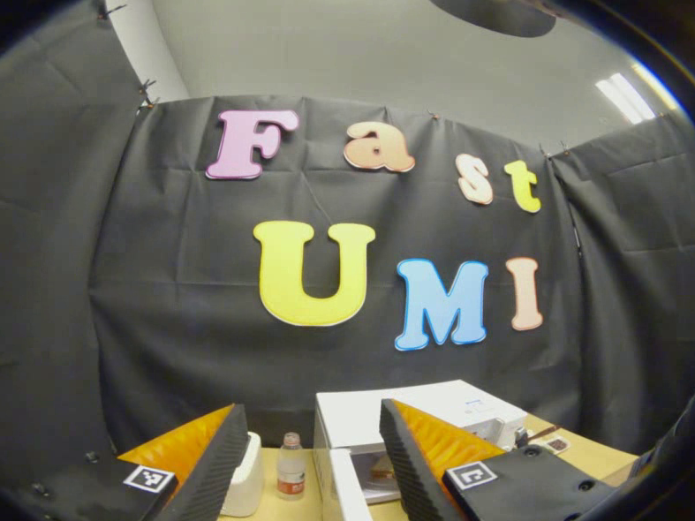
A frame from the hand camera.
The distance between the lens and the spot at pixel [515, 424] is 427 millimetres.
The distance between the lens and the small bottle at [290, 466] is 421 millimetres.
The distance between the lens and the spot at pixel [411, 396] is 599 millimetres.
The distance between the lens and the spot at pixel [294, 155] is 858 millimetres.
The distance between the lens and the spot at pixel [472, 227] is 959 millimetres.
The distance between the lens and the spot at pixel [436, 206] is 938 millimetres.
